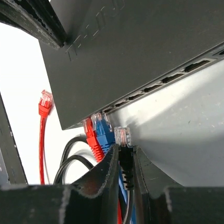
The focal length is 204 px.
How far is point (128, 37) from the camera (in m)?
0.114
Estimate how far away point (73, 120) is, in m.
0.173
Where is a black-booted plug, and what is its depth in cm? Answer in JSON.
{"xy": [123, 136], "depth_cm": 15.1}
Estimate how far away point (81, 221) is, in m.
0.046
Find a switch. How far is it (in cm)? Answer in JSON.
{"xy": [157, 47], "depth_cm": 10.1}
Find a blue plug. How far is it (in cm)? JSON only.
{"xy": [103, 130], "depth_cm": 16.1}
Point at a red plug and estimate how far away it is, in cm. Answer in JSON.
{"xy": [90, 136], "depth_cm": 17.1}
